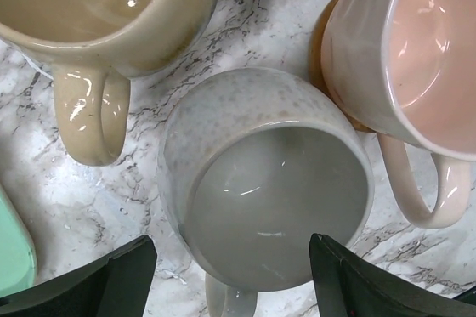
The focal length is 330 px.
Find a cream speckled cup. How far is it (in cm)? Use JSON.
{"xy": [266, 183], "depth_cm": 19.6}
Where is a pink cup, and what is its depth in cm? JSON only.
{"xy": [432, 69], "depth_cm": 20.1}
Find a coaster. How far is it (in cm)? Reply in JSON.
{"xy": [317, 59], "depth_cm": 19.5}
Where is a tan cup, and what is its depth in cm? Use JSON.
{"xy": [84, 17], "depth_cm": 17.9}
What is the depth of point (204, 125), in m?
0.126
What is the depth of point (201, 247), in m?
0.141
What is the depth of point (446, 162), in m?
0.139
